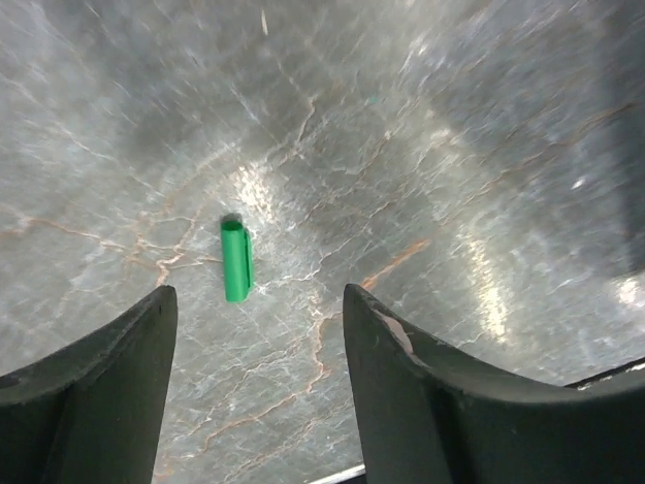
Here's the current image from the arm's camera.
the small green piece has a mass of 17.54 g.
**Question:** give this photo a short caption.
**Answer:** a small green piece on a grey marbled surface, seen from above a robot gripper.

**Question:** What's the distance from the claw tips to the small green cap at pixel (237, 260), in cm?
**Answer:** Around 7.2 centimeters

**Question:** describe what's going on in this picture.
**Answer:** two dark gripper fingers reach in from the bottom of the view over a shiny grey surface with a marbled pattern. a small green piece lies on the surface, and there are bright reflections around it.

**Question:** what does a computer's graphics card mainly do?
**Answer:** it mainly handles the work of drawing images and video for the screen.

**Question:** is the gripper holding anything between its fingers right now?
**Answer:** no, nothing is gripped between the fingers.

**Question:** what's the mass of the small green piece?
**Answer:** it has a mass of 17.54 g.

